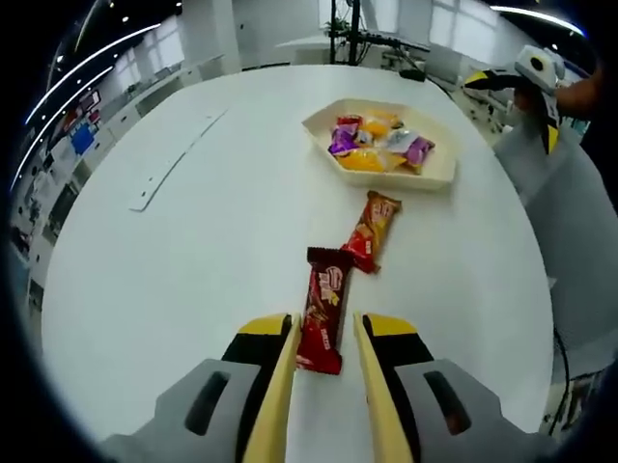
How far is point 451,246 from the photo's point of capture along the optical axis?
17.4cm

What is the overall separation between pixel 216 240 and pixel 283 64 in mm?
4903

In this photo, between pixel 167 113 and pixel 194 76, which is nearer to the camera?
pixel 167 113

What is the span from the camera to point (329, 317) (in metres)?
0.133

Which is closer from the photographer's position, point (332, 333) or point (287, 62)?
point (332, 333)

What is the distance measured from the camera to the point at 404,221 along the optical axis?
19.1cm

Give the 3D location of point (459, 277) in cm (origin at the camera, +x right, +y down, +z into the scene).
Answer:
(12.6, 4.5, 15.6)

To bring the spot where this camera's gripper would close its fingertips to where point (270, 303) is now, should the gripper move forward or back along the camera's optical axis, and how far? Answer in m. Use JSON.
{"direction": "forward", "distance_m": 0.028}

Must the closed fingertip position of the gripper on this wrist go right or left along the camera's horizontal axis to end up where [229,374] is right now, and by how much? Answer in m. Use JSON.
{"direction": "left", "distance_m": 0.031}

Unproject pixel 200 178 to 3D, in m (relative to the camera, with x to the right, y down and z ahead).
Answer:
(-0.170, -0.069, 0.239)

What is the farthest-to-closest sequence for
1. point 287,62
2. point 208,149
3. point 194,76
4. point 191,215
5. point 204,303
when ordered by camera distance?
point 287,62
point 194,76
point 208,149
point 191,215
point 204,303

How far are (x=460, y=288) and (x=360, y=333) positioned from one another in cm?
12.5

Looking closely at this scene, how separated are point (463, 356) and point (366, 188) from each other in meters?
0.194

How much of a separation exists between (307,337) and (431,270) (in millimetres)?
119

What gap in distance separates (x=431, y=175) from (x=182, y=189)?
0.329m

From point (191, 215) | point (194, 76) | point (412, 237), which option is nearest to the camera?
point (412, 237)

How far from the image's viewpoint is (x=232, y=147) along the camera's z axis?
0.275m

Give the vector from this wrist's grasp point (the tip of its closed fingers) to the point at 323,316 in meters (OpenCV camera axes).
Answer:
(0.002, 0.011, 0.009)

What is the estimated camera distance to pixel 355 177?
0.645 ft

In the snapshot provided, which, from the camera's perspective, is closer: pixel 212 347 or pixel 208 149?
pixel 212 347

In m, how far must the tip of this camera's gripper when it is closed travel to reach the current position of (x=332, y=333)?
0.024

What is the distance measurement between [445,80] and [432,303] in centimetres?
292.6

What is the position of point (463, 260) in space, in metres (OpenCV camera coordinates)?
(0.137, 0.032, 0.164)

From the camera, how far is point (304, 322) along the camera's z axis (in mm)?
132

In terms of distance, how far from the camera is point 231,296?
0.506 ft

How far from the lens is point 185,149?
289mm

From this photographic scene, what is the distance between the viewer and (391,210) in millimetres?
187
